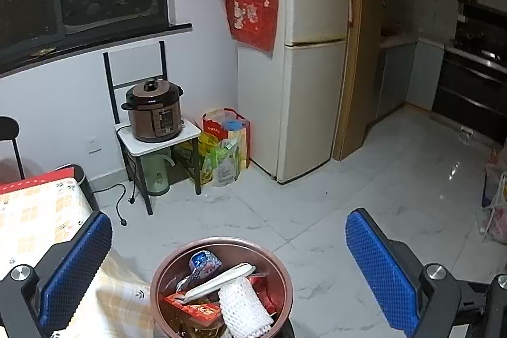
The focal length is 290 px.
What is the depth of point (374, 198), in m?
1.59
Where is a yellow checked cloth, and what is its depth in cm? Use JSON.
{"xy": [19, 228], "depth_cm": 52.3}
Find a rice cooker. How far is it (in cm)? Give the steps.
Pixel: (153, 103)
Opposite edges: (151, 142), (152, 78)
Span in the image = √((152 - 151)² + (142 - 78)²) = 64 px
Physical span ≈ 31.7 cm
Distance from the camera = focal length × physical span / span in the image = 290 × 31.7 / 64 = 143.6 cm
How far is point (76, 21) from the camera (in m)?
1.39
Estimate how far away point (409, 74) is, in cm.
248.8
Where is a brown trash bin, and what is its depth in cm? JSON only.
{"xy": [232, 252], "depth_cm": 56.6}
